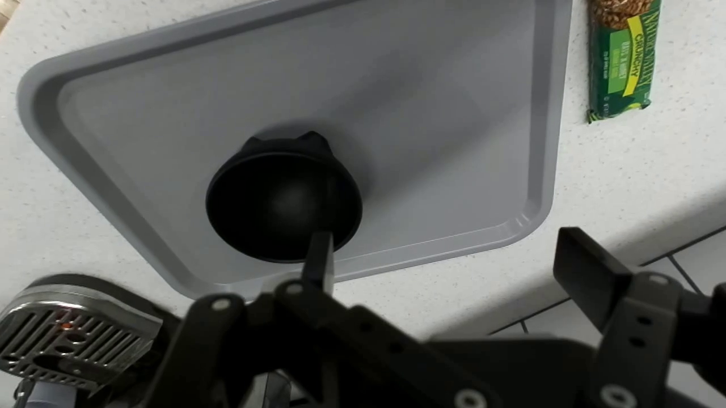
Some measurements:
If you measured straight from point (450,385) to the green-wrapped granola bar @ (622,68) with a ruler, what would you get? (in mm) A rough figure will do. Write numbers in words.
Three hundred thirty-two millimetres.
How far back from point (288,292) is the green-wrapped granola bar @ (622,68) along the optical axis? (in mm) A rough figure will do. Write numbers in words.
Two hundred seven millimetres.
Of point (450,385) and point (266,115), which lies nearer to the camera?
Point (450,385).
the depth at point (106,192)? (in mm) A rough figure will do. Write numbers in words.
Three hundred seventy millimetres.
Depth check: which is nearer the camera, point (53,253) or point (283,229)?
Point (283,229).
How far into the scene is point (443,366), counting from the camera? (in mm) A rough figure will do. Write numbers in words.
Seventy-six millimetres.
